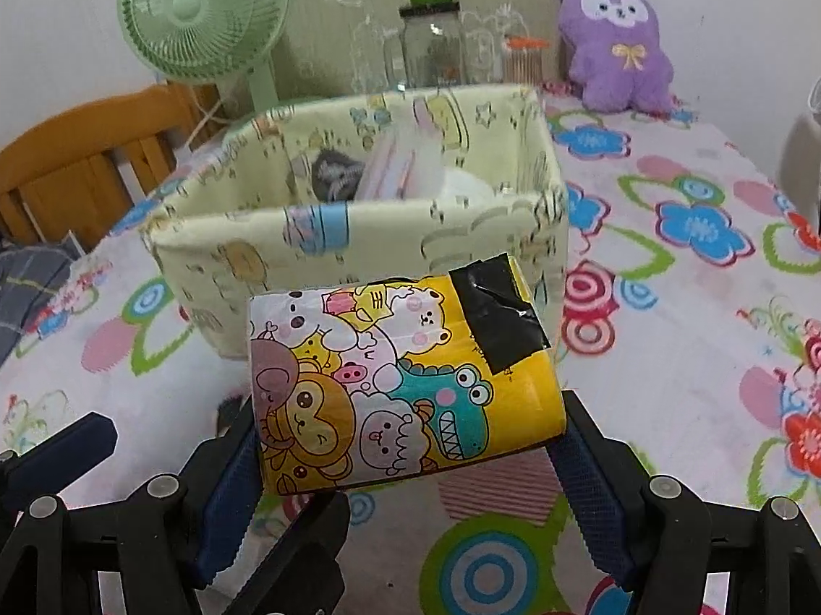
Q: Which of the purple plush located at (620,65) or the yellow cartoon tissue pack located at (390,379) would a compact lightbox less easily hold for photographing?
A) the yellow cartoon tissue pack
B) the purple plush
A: B)
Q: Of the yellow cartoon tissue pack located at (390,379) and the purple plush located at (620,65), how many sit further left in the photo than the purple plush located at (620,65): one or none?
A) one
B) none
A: A)
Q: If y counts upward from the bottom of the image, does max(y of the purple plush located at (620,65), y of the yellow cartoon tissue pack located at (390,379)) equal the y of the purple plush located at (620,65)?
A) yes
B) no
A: A)
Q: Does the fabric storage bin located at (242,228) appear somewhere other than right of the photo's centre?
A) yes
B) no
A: A)
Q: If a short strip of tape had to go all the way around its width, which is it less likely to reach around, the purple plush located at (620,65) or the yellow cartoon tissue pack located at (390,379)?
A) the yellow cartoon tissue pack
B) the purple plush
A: B)
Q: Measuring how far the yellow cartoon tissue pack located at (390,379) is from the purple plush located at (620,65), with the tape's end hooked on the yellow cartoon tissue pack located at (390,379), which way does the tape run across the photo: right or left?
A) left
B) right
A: B)
